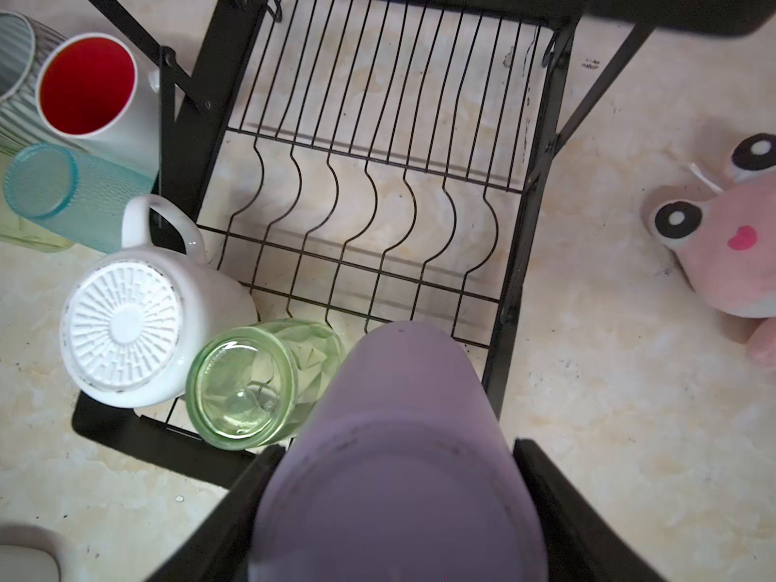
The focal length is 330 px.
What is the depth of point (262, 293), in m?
0.283
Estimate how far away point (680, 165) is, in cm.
29.5
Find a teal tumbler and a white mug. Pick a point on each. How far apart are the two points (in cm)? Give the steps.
Teal tumbler: at (68, 190), depth: about 22.9 cm
White mug: at (152, 304), depth: about 19.5 cm
Gap across the image: about 11.2 cm
Depth gap = 22.9 - 19.5 = 3.4 cm
Total distance = sqrt(gap across the image^2 + depth gap^2) = sqrt(11.2^2 + 3.4^2) = 11.7 cm
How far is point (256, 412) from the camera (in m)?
0.183
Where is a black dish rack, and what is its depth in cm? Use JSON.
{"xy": [356, 83], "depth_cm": 30.5}
